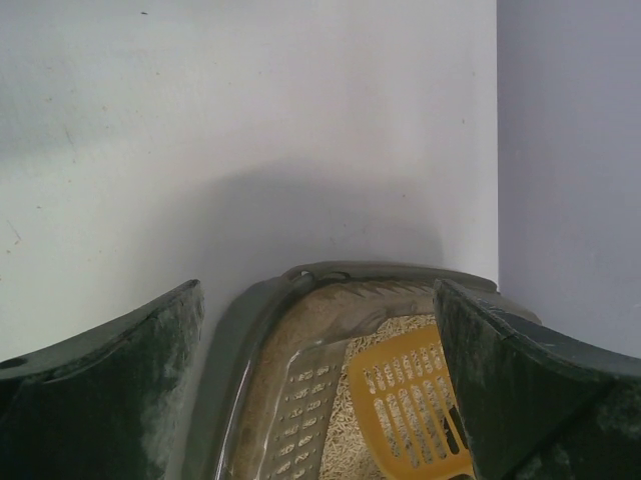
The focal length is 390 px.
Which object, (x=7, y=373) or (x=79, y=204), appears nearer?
(x=7, y=373)

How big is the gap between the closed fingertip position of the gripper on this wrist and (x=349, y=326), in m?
0.071

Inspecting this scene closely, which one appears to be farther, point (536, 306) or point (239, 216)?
point (536, 306)

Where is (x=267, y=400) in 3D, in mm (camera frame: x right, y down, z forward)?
(-27, 78, 190)

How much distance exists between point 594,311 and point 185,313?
66.4cm

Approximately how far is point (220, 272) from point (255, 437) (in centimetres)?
9.8

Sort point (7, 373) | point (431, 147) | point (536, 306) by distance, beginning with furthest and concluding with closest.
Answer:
point (536, 306), point (431, 147), point (7, 373)

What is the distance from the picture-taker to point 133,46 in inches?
7.40

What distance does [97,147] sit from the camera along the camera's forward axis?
183mm

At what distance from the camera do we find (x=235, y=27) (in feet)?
0.739

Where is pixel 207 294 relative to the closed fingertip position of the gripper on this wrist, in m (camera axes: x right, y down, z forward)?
(-0.068, 0.014, 0.088)

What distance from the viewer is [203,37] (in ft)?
0.697

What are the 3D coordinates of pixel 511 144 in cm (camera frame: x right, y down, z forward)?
(28.4, -14.6, 58.6)

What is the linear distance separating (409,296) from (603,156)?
0.435 m

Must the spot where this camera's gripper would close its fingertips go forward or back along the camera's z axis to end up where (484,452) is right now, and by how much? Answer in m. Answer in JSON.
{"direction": "back", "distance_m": 0.045}

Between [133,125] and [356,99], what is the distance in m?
0.174

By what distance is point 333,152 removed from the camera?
297 mm

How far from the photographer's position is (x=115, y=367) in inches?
3.40

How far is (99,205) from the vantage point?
187mm

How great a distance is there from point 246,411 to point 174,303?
9.3cm

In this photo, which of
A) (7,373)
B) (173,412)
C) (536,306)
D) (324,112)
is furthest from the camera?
(536,306)

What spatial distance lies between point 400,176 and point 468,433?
0.276 metres

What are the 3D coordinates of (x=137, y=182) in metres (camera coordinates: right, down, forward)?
(-0.095, -0.030, 0.198)

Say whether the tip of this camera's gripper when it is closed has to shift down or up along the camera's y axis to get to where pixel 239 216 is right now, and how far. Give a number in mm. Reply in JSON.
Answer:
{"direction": "up", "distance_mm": 34}

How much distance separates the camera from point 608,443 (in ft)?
0.203

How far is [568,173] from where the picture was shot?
1.804ft

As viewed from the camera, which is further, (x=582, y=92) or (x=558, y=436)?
(x=582, y=92)
